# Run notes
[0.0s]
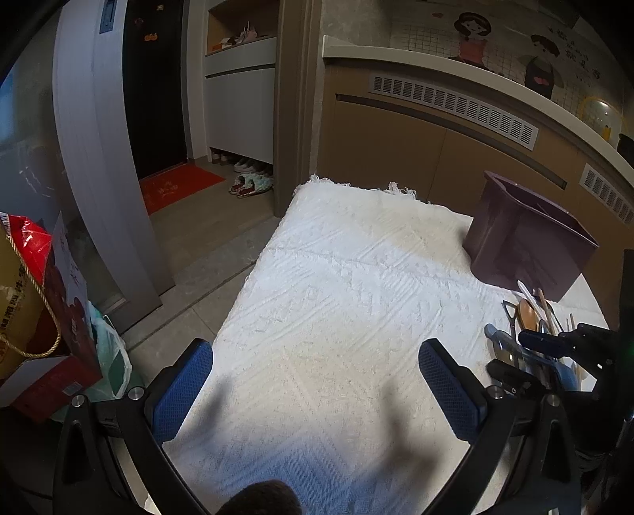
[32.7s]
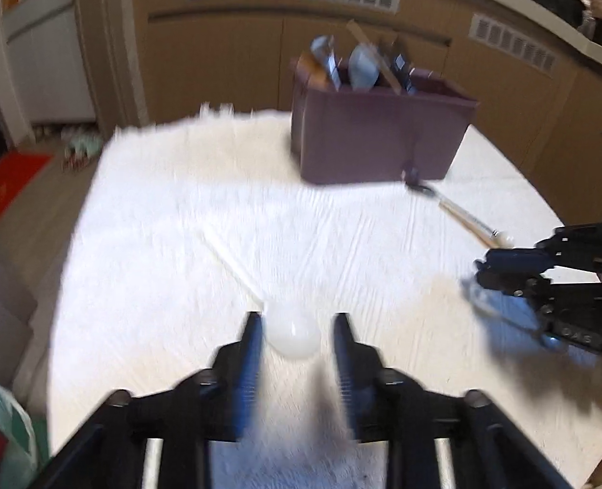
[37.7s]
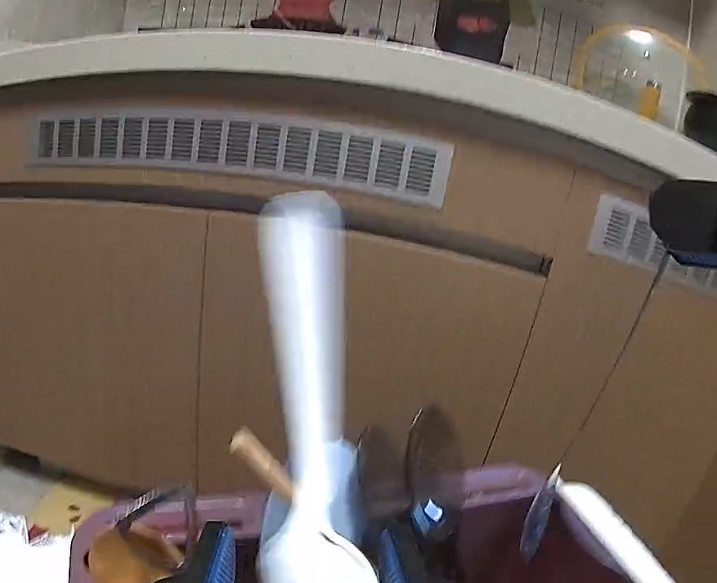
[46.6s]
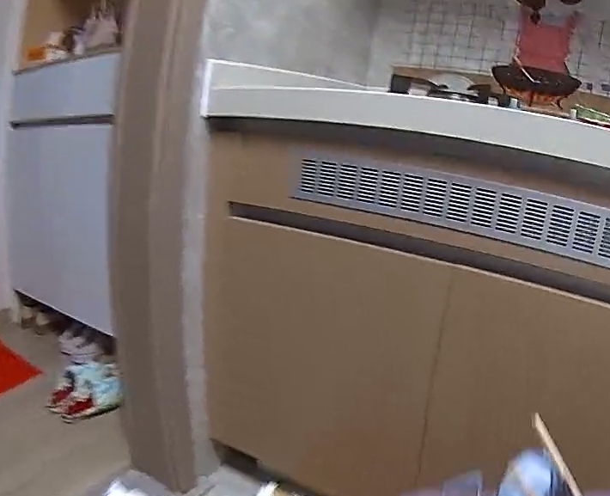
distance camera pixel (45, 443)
125.3 centimetres
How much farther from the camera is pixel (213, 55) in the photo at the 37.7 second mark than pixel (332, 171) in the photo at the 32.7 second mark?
28.1 centimetres
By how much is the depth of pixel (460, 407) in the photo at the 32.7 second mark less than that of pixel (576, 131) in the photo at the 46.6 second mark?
54.9 centimetres
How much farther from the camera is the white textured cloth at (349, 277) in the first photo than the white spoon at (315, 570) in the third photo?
12.8 centimetres
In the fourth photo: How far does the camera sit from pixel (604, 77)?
107.3 centimetres
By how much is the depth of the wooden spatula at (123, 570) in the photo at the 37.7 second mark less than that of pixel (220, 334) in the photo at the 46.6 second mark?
95.7 centimetres
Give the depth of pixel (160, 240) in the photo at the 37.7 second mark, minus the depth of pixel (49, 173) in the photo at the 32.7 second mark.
-42.1 centimetres
